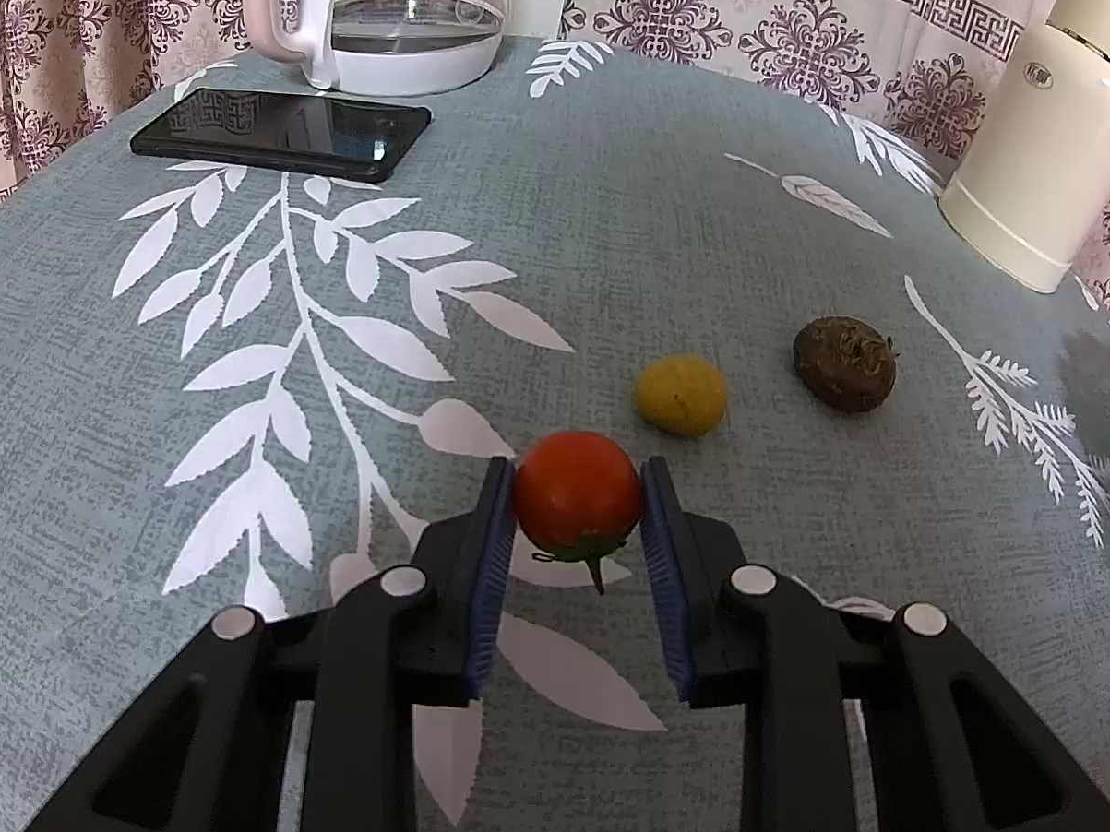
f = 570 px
How wide must the gripper open to fit around the tomato?
A) 2.7 cm
B) 0.6 cm
C) 0.3 cm
D) 1.3 cm

A) 2.7 cm

depth from camera for the tomato
A) 11.0 cm
B) 6.0 cm

A) 11.0 cm

